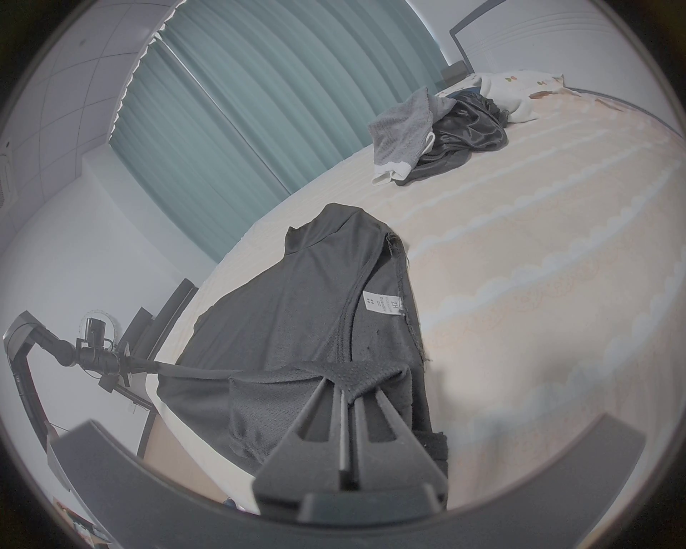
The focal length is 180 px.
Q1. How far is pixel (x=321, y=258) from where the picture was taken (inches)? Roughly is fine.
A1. 11 inches.

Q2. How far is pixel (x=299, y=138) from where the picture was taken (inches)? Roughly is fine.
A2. 50 inches.

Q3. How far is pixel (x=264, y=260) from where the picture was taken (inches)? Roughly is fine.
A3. 19 inches.

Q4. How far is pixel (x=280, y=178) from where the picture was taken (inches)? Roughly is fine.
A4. 59 inches.

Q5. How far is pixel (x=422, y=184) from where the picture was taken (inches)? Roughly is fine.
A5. 11 inches.

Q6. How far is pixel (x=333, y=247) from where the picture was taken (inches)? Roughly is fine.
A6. 11 inches.

